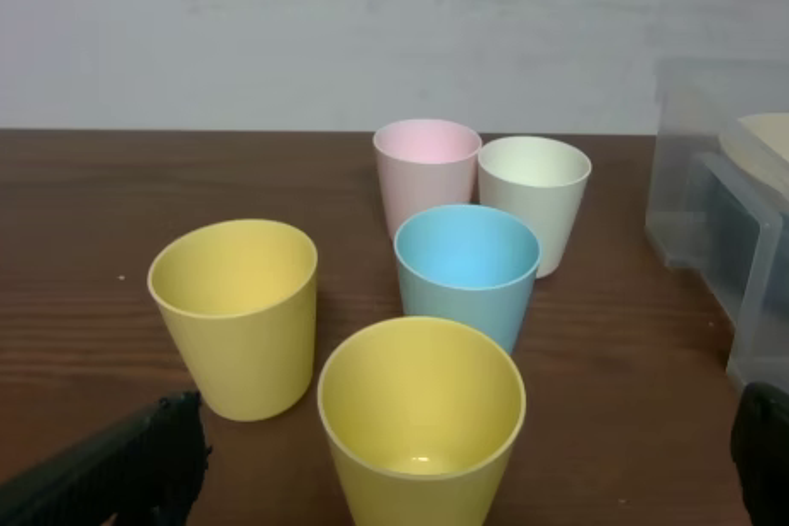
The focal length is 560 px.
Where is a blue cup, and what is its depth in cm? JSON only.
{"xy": [467, 268], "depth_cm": 32.7}
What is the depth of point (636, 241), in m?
0.45
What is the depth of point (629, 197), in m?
0.51
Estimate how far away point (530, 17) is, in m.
0.54
